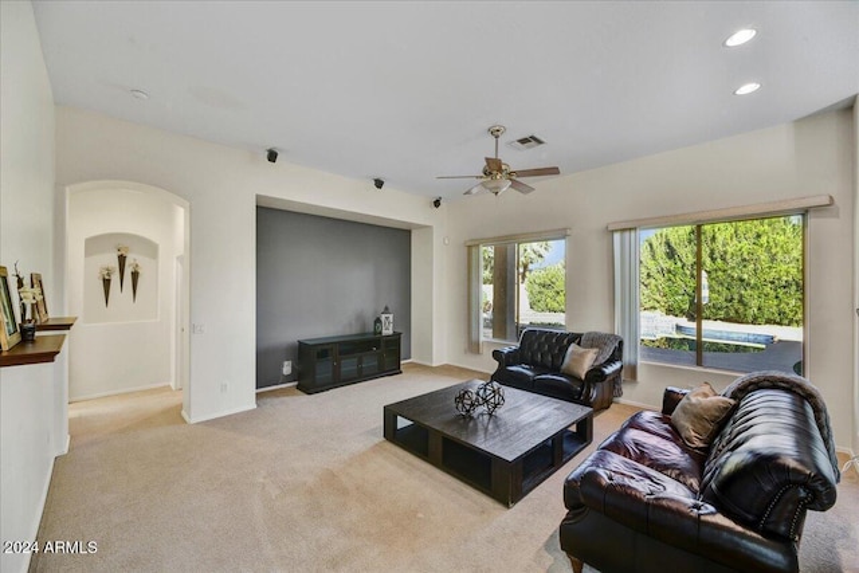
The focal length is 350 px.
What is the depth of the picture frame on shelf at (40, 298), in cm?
228.1
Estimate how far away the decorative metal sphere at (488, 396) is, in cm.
312.5
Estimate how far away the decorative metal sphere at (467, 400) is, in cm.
307.8
